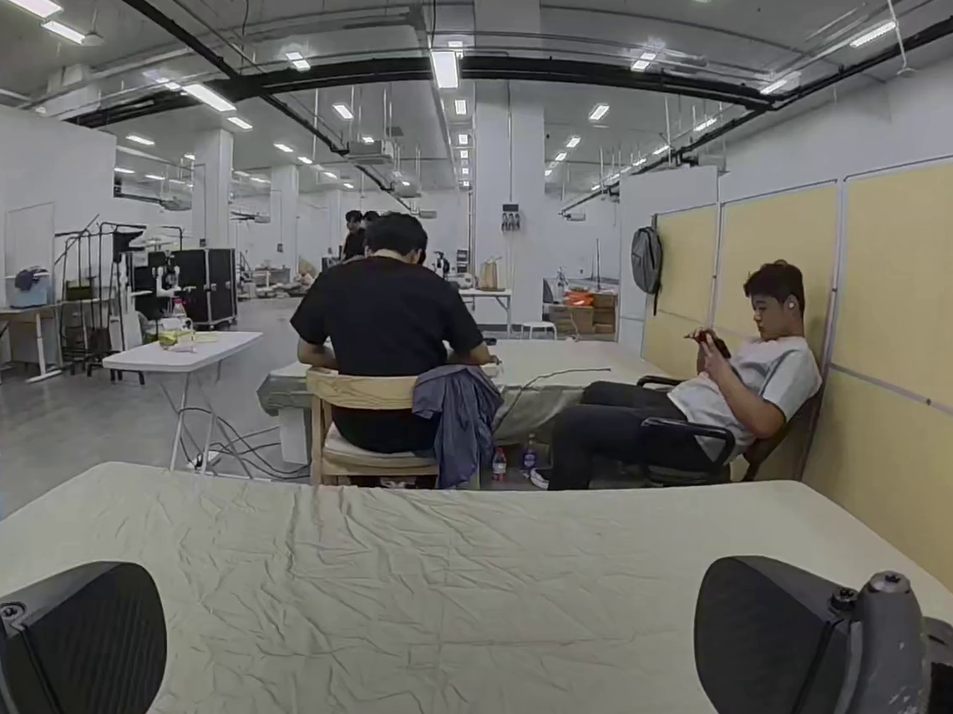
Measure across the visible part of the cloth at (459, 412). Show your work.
True span ≈ 32.8 cm
Edges: (444, 365), (478, 469)
Span in pixels = √((478 - 444)² + (469 - 365)²) = 109 px
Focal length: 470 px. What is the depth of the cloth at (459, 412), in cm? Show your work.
Depth = focal length × true span / span in pixels = 470 × 32.8 / 109 = 141.4 cm
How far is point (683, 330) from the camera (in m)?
2.589
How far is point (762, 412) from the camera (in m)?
1.218
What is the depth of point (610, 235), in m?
6.996
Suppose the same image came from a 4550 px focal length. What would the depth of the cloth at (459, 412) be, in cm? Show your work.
Depth = focal length × true span / span in pixels = 4550 × 32.8 / 109 = 1369.2 cm
